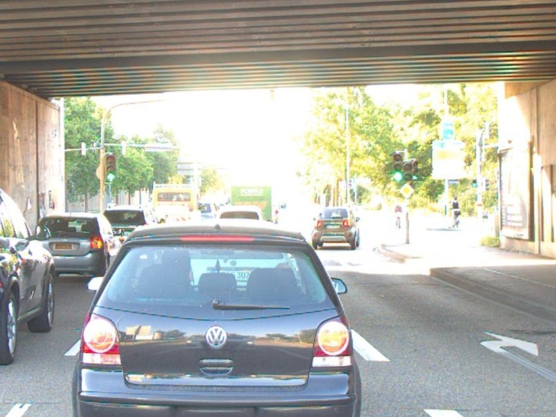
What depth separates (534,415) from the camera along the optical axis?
8.59 meters

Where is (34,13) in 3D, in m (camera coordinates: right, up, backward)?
(-4.64, 3.54, -20.37)

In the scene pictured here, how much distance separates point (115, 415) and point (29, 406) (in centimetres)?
322

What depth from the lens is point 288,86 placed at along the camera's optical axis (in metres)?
35.5

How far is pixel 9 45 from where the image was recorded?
81.4 feet

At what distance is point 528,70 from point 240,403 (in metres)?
28.8

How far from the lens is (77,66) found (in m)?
29.5

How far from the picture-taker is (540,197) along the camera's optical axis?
103 feet

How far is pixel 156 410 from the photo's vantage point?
17.7 ft

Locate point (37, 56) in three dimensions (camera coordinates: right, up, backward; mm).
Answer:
(-6026, 3640, -26732)

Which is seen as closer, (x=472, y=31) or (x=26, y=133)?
(x=472, y=31)

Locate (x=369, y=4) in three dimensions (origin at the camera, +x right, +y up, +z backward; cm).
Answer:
(172, 368, -2062)

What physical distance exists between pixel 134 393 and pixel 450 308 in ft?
42.0

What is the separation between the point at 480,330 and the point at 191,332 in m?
9.70

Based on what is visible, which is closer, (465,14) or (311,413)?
(311,413)

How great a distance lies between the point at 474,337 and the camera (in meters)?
13.8

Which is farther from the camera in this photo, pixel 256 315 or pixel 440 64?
pixel 440 64

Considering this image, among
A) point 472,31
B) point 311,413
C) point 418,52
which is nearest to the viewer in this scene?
point 311,413

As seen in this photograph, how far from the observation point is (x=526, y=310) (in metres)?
17.7

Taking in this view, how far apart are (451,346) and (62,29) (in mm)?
12728

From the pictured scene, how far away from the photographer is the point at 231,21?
22066 millimetres

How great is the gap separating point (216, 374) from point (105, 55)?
21877mm

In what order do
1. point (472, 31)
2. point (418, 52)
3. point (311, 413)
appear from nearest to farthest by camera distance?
point (311, 413) → point (472, 31) → point (418, 52)
